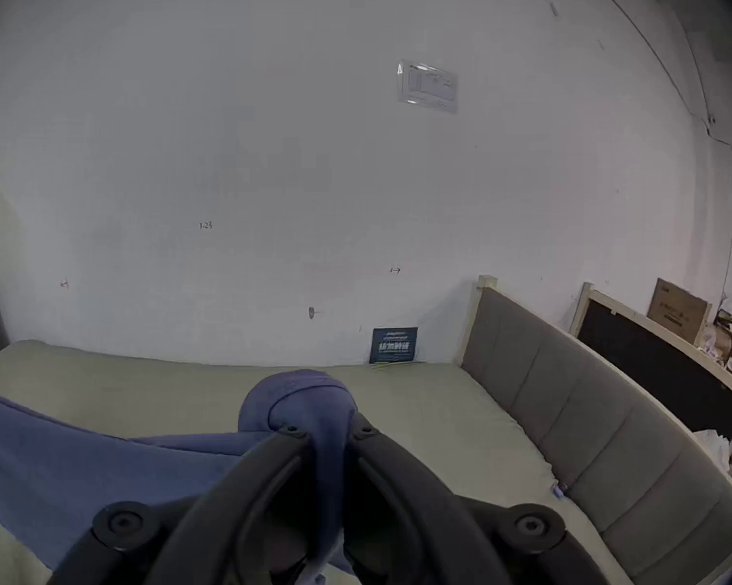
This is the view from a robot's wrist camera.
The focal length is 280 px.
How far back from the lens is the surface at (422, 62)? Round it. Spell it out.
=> Seventy centimetres
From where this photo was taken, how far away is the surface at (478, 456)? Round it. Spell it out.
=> Fifty-eight centimetres
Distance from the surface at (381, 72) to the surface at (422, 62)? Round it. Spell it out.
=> Sixteen centimetres
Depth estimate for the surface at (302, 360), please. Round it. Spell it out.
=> Ninety-five centimetres
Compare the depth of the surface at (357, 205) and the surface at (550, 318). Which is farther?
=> The surface at (550, 318)
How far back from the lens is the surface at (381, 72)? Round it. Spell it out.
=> Sixty-eight centimetres
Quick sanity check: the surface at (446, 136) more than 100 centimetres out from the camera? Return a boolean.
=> False
